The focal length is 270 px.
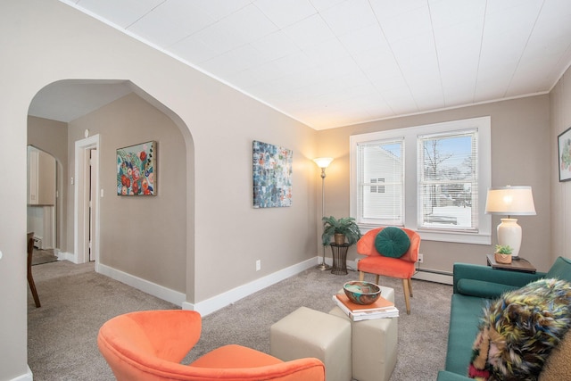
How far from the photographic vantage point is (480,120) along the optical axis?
3.47 metres

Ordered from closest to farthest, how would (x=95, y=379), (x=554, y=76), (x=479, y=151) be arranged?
(x=95, y=379) < (x=554, y=76) < (x=479, y=151)

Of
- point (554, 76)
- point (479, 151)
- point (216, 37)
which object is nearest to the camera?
point (216, 37)

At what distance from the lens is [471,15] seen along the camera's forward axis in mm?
1867

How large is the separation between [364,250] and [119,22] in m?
3.23

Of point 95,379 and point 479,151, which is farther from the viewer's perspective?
point 479,151

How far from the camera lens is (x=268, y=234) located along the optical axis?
360 cm

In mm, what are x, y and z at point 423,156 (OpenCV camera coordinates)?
(2015, -496, 3896)

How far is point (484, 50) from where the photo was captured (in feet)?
7.56

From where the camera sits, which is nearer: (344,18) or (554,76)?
(344,18)

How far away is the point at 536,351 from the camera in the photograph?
858 millimetres

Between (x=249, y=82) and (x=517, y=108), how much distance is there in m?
3.28

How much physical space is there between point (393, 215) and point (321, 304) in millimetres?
1961

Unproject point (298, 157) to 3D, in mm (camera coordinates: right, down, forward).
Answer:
(208, -531, 4285)

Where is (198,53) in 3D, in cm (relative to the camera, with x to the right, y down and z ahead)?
(-78, -123, 240)

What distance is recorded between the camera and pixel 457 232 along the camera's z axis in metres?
3.56

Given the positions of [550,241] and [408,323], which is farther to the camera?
[550,241]

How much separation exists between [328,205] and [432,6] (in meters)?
3.24

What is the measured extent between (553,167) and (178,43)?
4090 millimetres

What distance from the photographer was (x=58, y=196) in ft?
16.1

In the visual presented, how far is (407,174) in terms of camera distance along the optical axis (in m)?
3.96

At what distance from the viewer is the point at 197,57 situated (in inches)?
96.7

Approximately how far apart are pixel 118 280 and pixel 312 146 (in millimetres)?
3549
